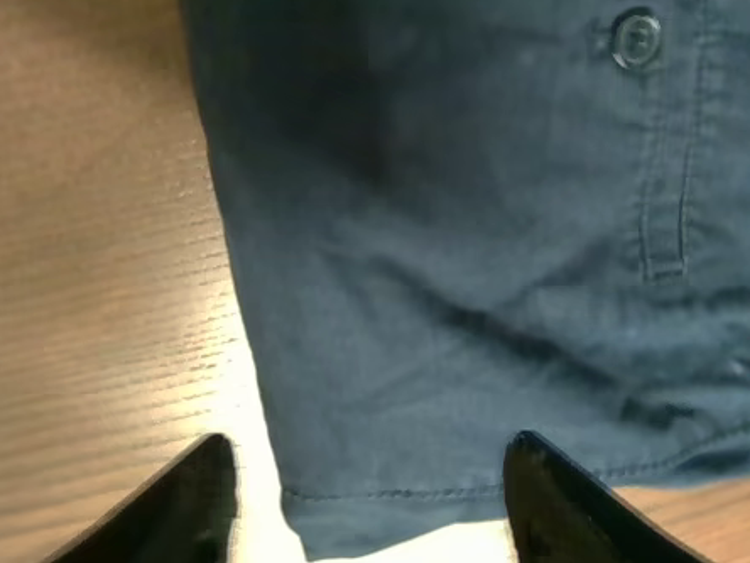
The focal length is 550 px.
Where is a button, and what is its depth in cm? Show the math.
Position in the image: (635, 27)
Edges: (636, 9), (636, 68)
Size in the image = 68 - 9 = 59 px
Actual size ≈ 1.8 cm
Depth = focal length × actual size / size in the image = 550 × 1.8 / 59 = 16.8 cm
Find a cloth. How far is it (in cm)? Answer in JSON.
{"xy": [561, 158], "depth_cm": 18.3}
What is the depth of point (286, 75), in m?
0.163
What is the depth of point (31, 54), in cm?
15.6
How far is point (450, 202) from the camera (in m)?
0.181
